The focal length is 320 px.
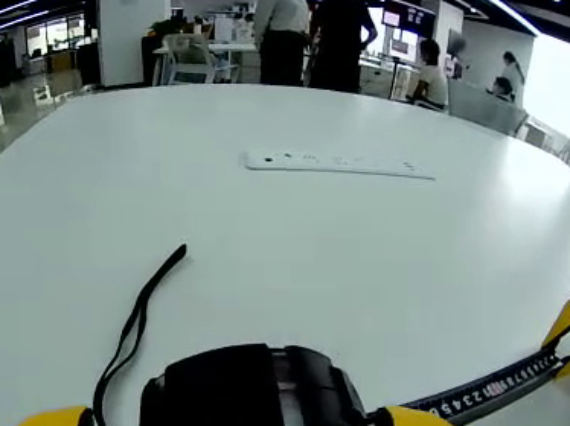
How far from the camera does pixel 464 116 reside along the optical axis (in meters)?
1.146

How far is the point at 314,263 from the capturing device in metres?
0.256

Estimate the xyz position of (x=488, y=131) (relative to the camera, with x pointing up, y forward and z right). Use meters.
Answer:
(0.352, 1.061, 0.807)

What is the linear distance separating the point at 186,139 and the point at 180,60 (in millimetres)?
2693

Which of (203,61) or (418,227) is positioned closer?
(418,227)

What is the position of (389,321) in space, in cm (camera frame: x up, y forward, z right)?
(-7.6, 21.4, 7.7)

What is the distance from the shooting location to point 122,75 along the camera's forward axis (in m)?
4.440

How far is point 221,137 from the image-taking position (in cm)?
47.5

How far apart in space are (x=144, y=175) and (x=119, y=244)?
129 millimetres

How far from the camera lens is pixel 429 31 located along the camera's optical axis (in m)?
3.072

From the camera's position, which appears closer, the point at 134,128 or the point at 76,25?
the point at 134,128

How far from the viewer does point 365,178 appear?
0.417m

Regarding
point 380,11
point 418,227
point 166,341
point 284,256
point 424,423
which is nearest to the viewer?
point 424,423

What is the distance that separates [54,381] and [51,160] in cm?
36.9

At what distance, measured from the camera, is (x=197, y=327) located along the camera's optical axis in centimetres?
18.9

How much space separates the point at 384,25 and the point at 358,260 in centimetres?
376.7

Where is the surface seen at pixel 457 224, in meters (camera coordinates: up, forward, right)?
(-0.007, 0.357, 0.215)

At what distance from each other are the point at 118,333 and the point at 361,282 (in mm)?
184

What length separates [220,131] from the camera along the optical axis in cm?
50.2

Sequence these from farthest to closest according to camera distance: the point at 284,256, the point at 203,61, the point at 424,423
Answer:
the point at 203,61 → the point at 284,256 → the point at 424,423

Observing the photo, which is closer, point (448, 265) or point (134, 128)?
point (448, 265)

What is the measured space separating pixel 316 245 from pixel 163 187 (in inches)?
6.94

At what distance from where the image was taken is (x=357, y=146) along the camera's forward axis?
518mm
